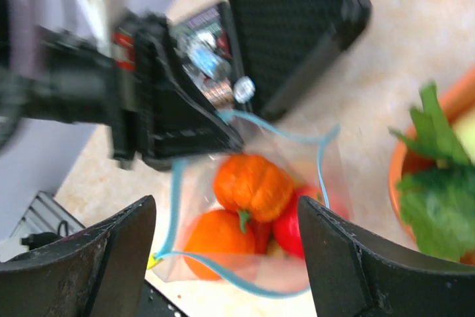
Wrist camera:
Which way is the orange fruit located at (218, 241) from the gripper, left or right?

Left.

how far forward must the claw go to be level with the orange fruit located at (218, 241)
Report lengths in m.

0.039 meters.

